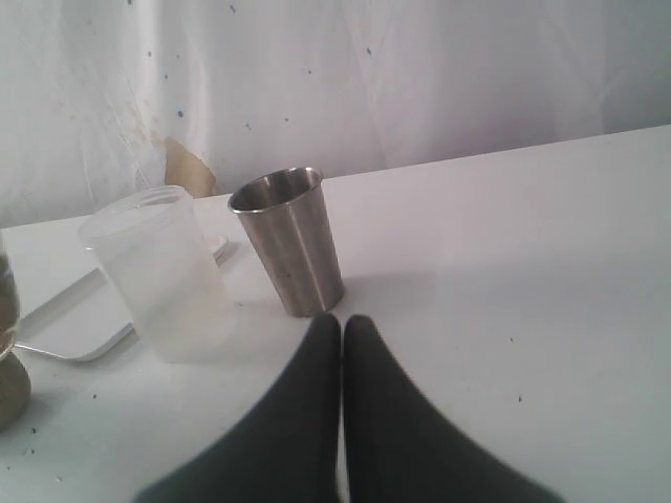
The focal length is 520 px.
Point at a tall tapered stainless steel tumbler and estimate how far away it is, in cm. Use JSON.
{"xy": [280, 209], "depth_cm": 41.4}
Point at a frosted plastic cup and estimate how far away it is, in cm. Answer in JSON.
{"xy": [145, 238], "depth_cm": 40.8}
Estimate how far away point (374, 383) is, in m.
0.087
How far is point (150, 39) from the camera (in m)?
0.818
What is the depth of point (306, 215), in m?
0.429
